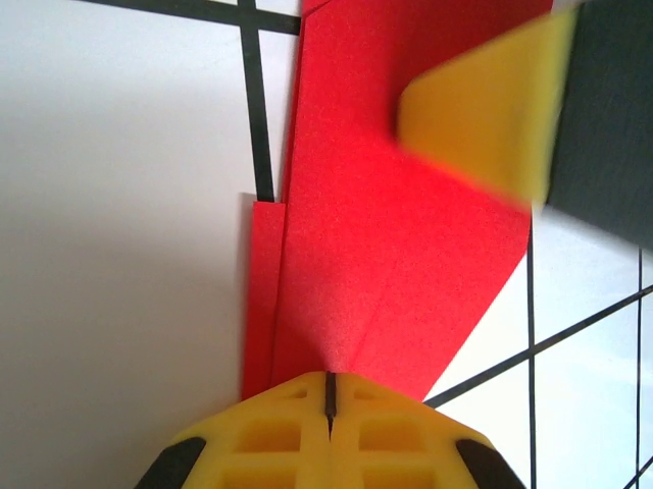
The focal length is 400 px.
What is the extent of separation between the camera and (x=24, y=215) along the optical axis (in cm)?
6.2

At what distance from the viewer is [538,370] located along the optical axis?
0.151m

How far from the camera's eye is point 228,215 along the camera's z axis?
0.265 ft

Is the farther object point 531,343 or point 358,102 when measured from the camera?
point 531,343

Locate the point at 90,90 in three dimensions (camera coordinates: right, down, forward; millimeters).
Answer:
(-39, -26, 66)

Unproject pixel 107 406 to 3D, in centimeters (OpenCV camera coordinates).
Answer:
(-3.8, 2.8, 7.1)

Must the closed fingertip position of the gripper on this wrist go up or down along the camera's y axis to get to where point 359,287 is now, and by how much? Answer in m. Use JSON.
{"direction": "up", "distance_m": 0.024}

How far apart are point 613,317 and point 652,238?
0.459 feet

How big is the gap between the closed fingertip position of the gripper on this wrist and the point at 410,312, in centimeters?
3.2

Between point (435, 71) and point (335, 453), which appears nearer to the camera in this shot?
point (335, 453)

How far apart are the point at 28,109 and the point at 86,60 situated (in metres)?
0.012

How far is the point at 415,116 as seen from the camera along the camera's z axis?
9.5 cm

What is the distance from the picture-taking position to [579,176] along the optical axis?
73mm

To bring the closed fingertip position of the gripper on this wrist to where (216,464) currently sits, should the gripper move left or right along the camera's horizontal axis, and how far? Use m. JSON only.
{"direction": "left", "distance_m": 0.017}

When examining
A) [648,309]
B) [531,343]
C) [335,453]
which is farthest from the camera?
[648,309]

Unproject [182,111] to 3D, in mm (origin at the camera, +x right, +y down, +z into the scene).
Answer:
(-26, -25, 74)

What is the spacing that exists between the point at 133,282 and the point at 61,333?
0.013 meters

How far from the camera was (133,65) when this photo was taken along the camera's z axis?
2.73 inches

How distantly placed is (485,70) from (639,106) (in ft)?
0.088

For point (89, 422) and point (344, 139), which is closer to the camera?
point (89, 422)

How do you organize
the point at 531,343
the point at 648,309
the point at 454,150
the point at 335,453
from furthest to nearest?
the point at 648,309
the point at 531,343
the point at 454,150
the point at 335,453

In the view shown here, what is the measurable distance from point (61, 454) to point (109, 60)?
67 mm

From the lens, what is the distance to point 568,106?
0.071 meters

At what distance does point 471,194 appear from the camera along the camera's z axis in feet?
0.397

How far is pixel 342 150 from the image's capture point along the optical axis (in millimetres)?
94

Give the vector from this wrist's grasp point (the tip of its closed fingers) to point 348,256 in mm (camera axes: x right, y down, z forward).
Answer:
(4, -32, 4)

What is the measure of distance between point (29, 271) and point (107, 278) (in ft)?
0.037
